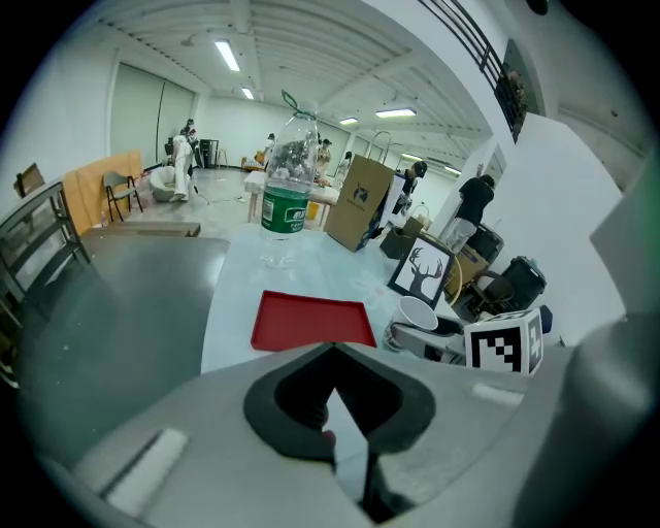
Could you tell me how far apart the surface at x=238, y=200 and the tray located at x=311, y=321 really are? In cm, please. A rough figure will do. 330 cm
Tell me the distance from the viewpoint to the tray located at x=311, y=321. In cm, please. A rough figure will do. 26 cm
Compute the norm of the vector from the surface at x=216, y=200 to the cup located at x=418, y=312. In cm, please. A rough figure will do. 340 cm
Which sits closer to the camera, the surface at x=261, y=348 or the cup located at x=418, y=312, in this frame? The surface at x=261, y=348
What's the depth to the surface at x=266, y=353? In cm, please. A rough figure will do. 19 cm
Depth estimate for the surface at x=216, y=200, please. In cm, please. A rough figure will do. 239 cm
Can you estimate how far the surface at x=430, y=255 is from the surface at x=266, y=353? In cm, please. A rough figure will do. 48 cm
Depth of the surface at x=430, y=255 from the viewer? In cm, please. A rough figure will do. 42 cm
